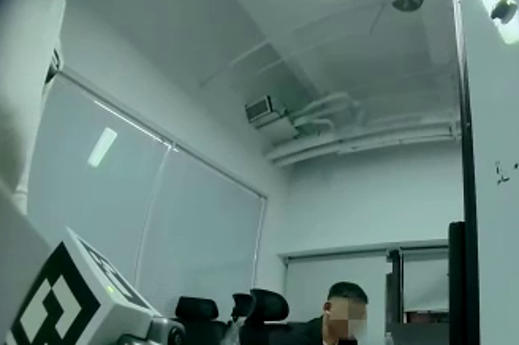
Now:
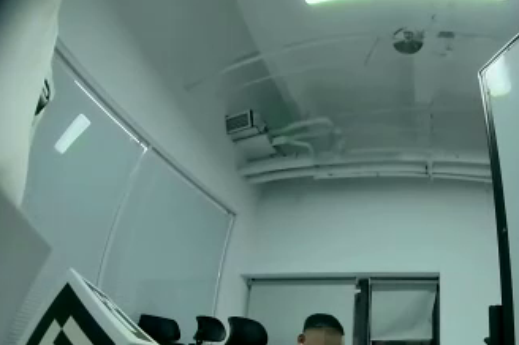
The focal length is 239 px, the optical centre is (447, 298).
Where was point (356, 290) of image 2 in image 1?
[388, 261]
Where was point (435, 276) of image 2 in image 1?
hidden
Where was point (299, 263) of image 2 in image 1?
[331, 238]
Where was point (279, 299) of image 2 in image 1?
[314, 275]
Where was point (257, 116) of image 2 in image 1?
[275, 101]
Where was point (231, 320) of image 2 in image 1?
[254, 292]
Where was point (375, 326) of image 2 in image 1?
[408, 297]
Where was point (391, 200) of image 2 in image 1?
[418, 167]
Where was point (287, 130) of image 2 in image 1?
[307, 110]
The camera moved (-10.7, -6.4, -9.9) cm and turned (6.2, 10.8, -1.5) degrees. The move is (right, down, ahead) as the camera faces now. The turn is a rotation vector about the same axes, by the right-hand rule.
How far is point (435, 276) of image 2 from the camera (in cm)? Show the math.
Same point in image 1: hidden, so can't triangulate
Depth ≈ 232.9 cm
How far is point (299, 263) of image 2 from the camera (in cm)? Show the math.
Same point in image 1: (331, 238)
Lens distortion: too large to triangulate
Depth ≈ 221.6 cm
